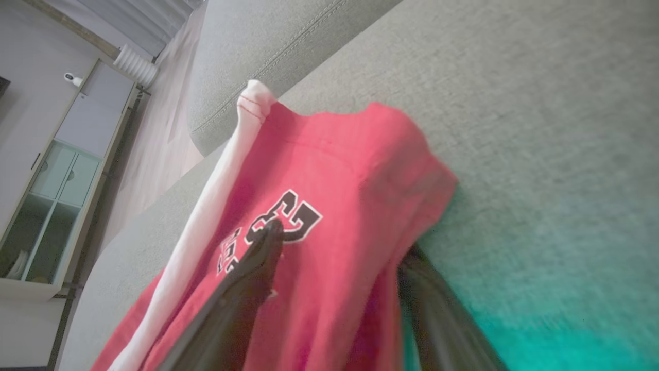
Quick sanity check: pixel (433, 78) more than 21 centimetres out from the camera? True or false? false
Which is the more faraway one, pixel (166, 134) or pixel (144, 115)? pixel (144, 115)
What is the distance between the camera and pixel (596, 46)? 7.2 centimetres
